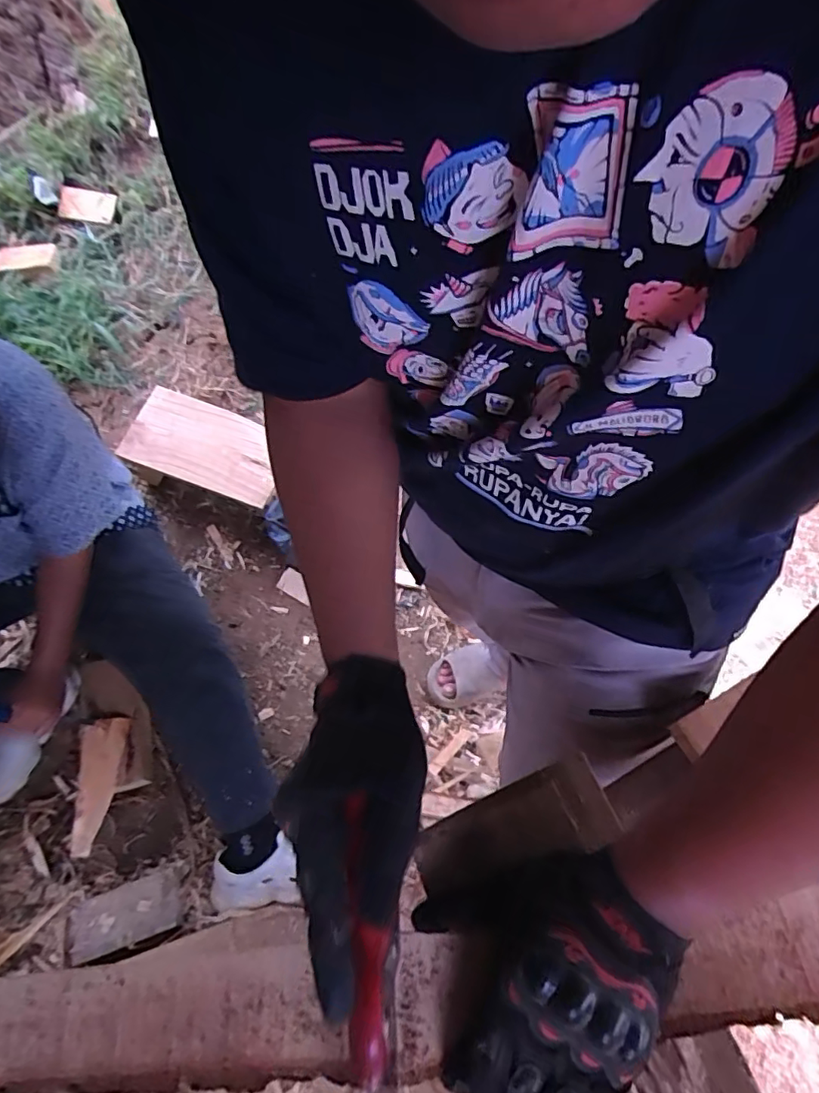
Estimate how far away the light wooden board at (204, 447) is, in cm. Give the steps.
Opposite edges: (123, 435), (274, 492)
Physical size ≈ 36.9 cm
Size in pixels = √((274 - 123)² + (492 - 435)²) = 161 px
Focal length ≈ 550 px
Depth = focal length × physical size / size in pixels = 550 × 36.9 / 161 = 126.1 cm
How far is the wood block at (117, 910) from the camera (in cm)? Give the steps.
Opposite edges: (65, 943), (182, 891)
Physical size ≈ 22.3 cm
Size in pixels = √((182 - 65)² + (943 - 891)²) = 128 px
Depth = focal length × physical size / size in pixels = 550 × 22.3 / 128 = 95.8 cm
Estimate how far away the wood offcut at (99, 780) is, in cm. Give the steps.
Opposite edges: (107, 718), (87, 858)
Physical size ≈ 26.8 cm
Size in pixels = √((107 - 87)² + (858 - 718)²) = 141 px
Depth = focal length × physical size / size in pixels = 550 × 26.8 / 141 = 104.5 cm
